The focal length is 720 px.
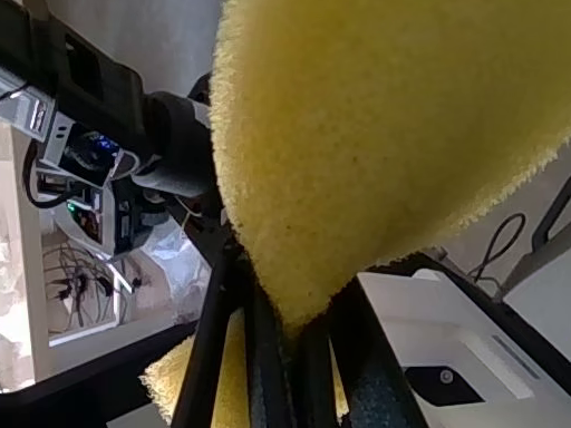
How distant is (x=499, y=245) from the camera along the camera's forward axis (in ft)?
4.043

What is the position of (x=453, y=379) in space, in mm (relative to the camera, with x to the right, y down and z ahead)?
(105, 105, 460)

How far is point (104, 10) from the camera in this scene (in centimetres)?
262.2

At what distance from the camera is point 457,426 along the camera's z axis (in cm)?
33.0

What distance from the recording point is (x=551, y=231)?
3.898 ft

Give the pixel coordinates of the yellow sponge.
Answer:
(387, 67)

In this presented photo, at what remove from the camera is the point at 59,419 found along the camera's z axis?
283mm

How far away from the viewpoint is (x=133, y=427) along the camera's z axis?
12.41 inches

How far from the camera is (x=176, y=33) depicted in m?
2.303

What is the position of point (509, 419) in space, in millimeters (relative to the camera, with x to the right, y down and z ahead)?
(117, 109, 384)

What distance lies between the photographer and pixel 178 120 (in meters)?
0.613
